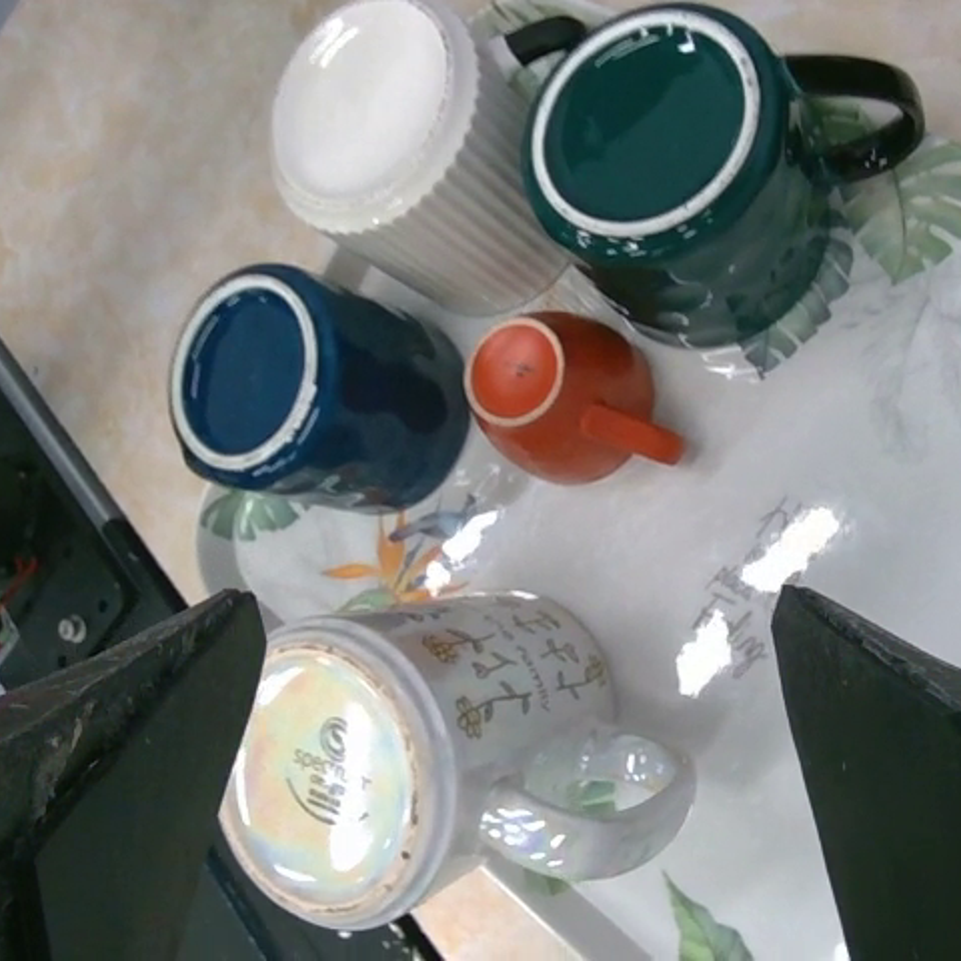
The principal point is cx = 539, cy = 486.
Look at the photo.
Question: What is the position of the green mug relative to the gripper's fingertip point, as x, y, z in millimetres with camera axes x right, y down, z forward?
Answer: (45, -112, 95)

